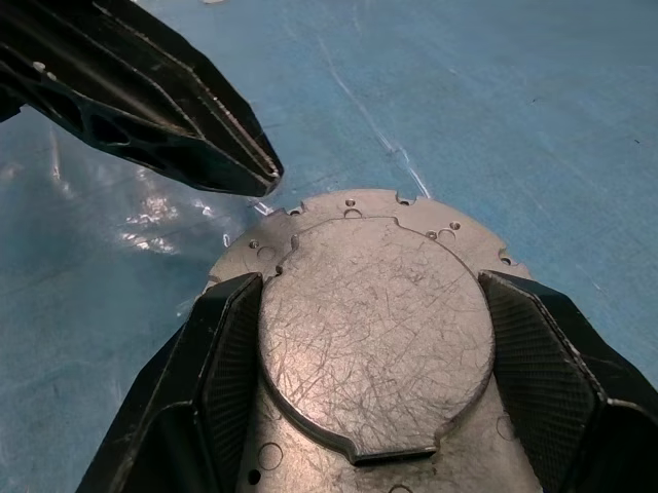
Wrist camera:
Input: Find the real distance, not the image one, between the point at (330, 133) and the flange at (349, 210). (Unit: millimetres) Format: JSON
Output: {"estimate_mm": 83}
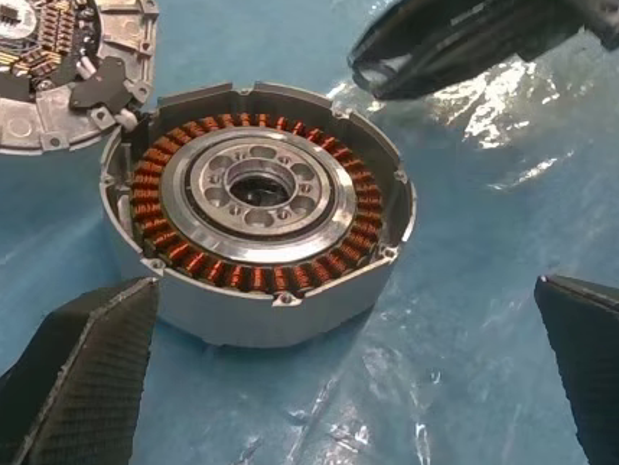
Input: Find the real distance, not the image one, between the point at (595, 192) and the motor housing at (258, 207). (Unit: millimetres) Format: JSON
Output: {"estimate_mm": 155}
